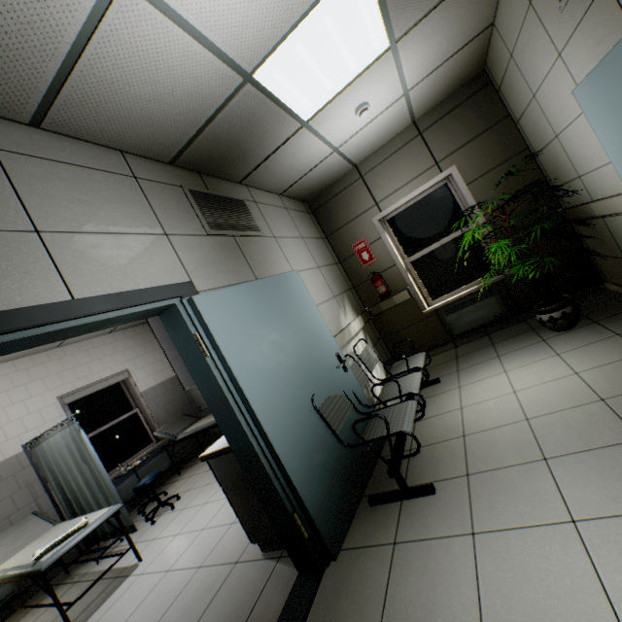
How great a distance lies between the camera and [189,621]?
7.55 feet

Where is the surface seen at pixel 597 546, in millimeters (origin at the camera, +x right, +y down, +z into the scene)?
(1305, 1075, 1418)

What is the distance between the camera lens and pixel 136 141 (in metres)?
2.29

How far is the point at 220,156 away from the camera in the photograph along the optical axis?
9.73 feet

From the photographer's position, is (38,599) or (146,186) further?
(38,599)

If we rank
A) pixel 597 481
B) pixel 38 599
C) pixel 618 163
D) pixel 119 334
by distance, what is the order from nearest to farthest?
pixel 597 481
pixel 618 163
pixel 38 599
pixel 119 334

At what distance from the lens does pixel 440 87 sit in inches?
156

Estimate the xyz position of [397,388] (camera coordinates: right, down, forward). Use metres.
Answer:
(0.88, 0.79, 3.20)

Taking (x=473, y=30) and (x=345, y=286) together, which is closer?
(x=473, y=30)

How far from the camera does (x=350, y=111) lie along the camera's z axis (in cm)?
339

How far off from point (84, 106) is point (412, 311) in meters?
4.59

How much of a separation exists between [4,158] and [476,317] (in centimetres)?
512

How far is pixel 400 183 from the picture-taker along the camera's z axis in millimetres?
4766

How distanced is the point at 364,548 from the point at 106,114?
10.8 feet

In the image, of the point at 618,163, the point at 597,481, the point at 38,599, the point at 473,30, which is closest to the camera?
the point at 597,481

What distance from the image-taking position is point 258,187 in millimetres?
3930

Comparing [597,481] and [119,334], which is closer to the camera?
[597,481]

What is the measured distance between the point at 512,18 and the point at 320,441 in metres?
4.18

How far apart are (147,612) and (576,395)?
3.98m

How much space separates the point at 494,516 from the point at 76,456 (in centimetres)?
492

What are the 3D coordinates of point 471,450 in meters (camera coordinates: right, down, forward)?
(1.27, 1.10, 2.46)

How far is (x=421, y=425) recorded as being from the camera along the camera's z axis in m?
3.23

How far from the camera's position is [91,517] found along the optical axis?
3.55 meters
